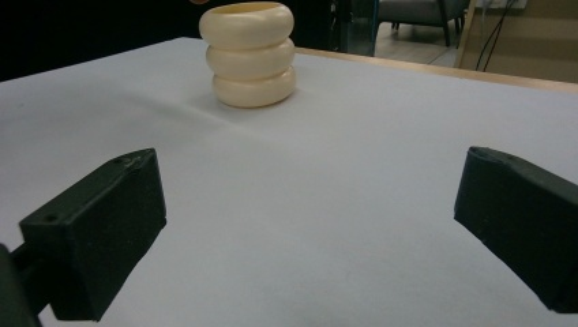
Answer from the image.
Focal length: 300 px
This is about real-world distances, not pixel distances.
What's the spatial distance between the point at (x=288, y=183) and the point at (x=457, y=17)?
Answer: 3741 millimeters
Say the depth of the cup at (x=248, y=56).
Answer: 305 millimeters
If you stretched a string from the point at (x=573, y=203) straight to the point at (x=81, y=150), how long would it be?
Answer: 347 millimeters
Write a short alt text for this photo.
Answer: A stack of cream-colored rings stands on a white tabletop beyond two dark gripper fingers.
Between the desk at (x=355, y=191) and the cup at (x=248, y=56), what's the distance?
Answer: 183 millimeters
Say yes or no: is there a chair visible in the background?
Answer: Yes, part of a gray chair is visible in the background.
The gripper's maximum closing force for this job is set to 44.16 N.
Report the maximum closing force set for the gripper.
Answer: 44.16 N
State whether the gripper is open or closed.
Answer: Open
